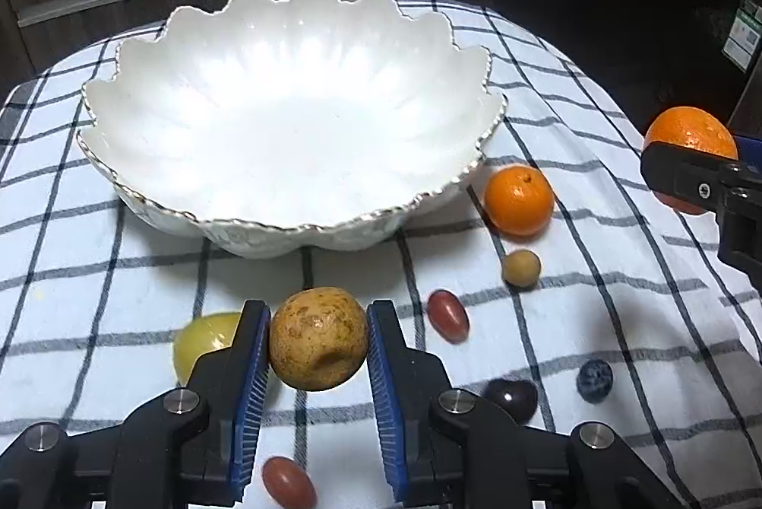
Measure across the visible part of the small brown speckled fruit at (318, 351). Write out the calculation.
True size ≈ 2.6 cm
Opposite edges: (318, 287), (318, 390)
Apparent size = 390 - 287 = 103 px
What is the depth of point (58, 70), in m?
0.433
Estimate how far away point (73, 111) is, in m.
0.381
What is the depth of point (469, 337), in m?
0.233
